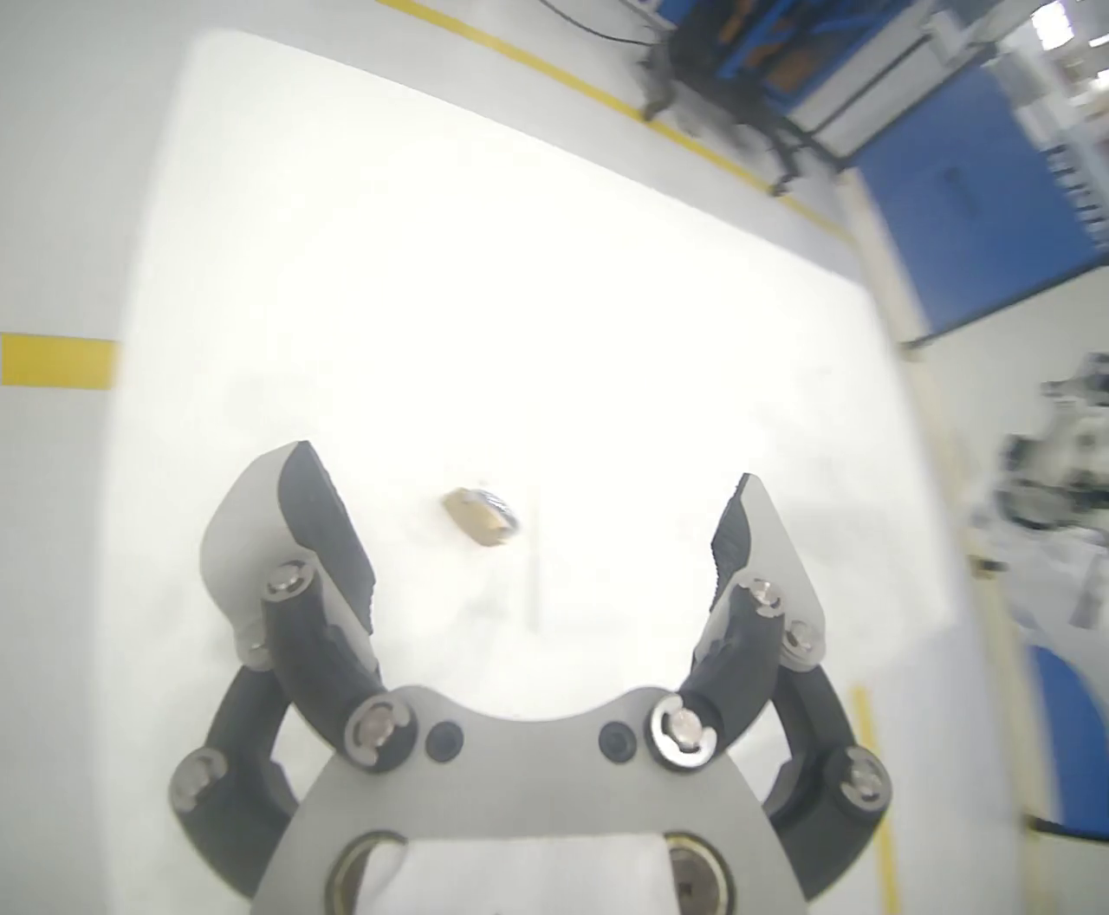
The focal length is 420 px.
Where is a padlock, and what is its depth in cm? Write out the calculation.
Location: (483, 519)
Opposite edges: (458, 488), (506, 542)
Span in the image = √((506 − 458)² + (542 − 488)²) = 72 px
Actual span ≈ 4.5 cm
Distance from the camera = focal length × actual span / span in the image = 420 × 4.5 / 72 = 26.2 cm
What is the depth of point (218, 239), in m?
0.24
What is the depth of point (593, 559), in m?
0.31
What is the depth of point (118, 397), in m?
0.20
